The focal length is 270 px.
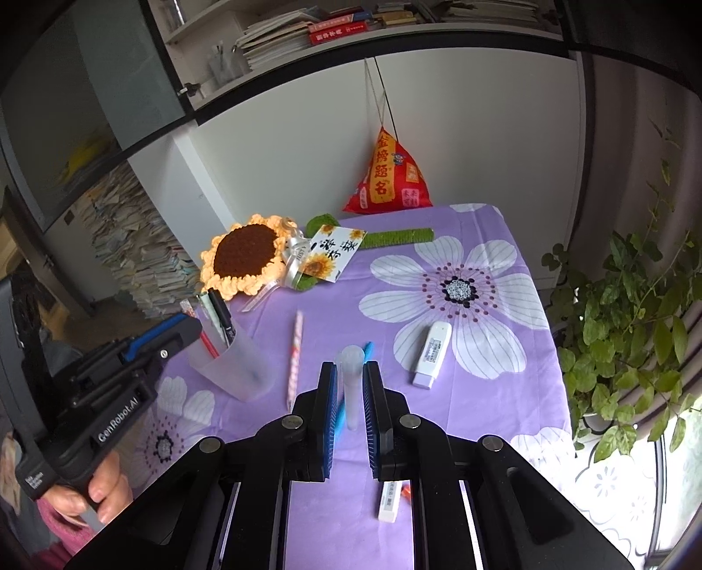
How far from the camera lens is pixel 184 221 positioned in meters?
0.737

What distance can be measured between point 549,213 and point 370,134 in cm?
56.5

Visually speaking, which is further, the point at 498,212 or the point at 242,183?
the point at 242,183

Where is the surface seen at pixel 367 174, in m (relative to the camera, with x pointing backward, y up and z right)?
(-0.558, 0.279, 0.043)

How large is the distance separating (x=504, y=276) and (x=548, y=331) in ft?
0.336

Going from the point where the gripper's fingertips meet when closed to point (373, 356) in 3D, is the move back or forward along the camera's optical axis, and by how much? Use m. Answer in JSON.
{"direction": "forward", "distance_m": 0.179}

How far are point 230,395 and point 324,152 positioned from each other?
0.580m

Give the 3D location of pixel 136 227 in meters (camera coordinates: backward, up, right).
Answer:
(-0.891, 0.318, -0.938)

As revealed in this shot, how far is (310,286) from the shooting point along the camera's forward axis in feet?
1.313

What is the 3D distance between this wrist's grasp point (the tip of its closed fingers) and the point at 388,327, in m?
0.207

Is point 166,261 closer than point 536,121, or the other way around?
point 536,121

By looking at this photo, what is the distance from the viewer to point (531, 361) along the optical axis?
0.240 meters

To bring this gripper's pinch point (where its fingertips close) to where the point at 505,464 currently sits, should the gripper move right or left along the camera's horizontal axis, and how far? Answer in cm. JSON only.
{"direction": "right", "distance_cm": 4.0}

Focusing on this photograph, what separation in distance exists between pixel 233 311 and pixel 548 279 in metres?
1.001

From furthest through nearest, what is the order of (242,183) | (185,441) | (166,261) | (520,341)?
(166,261) > (242,183) > (185,441) > (520,341)

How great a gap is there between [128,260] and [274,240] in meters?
1.231

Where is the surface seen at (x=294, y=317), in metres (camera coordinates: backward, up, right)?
(-0.386, -0.026, -0.079)

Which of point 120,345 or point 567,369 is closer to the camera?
point 120,345

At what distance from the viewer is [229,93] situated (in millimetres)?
497

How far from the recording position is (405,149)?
1.879ft

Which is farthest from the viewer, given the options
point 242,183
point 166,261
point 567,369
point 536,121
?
point 166,261

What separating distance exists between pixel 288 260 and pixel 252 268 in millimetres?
78

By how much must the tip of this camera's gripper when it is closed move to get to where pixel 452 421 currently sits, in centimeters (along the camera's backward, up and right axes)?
(-10.2, -8.2, 10.0)

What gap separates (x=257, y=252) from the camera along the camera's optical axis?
430mm

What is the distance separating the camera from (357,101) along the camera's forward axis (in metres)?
0.495

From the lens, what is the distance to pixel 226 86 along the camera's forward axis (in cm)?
48.1

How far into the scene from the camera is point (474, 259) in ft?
1.175
